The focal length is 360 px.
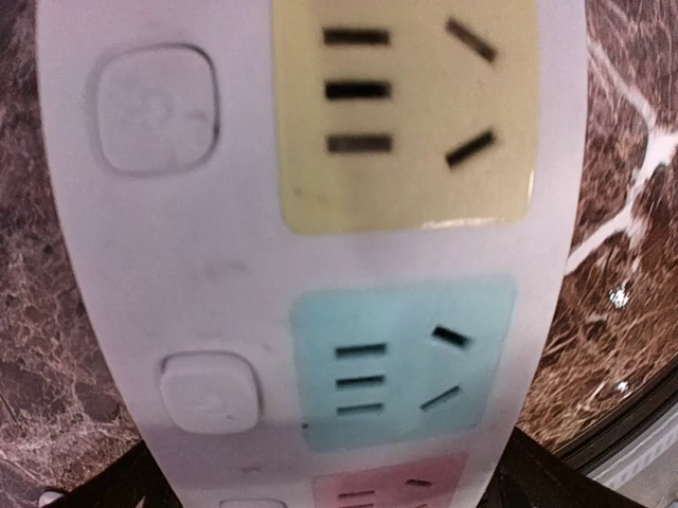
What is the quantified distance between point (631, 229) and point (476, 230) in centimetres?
8.2

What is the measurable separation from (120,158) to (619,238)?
0.122 m

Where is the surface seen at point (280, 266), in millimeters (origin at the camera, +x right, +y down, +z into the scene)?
(-6, 1, 45)

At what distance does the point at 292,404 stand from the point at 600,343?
111 mm

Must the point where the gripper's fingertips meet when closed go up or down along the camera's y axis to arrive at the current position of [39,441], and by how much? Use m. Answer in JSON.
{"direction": "down", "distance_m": 0.019}

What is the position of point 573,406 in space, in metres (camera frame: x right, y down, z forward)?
(0.097, 0.060, 0.113)

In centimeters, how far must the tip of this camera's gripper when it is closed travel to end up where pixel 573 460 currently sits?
13.4

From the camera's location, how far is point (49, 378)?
8.5 centimetres

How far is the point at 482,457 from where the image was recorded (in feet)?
0.222

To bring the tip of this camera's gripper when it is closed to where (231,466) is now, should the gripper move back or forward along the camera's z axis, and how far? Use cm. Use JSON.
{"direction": "back", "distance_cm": 3.2}

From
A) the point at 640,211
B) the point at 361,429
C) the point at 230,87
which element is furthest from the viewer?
the point at 640,211

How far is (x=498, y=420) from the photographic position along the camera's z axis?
6.3 cm

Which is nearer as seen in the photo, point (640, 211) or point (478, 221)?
point (478, 221)

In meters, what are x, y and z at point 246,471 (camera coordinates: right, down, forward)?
(-0.016, 0.042, 0.061)

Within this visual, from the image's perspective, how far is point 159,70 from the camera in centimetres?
3.5

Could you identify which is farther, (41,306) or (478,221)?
(41,306)

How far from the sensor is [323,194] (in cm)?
4.2

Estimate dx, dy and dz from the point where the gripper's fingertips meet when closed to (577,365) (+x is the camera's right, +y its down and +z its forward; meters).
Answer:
(0.085, -0.015, 0.011)

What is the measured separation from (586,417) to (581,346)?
5.0 centimetres

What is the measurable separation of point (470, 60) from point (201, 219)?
0.124ft

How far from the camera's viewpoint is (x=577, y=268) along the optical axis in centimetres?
8.7

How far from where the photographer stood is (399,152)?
0.041 metres

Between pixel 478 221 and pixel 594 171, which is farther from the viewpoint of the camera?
pixel 594 171

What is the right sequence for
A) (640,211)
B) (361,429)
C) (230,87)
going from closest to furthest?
1. (230,87)
2. (361,429)
3. (640,211)

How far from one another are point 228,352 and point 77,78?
0.042 metres

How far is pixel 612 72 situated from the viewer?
66 mm

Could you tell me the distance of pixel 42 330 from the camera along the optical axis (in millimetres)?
79
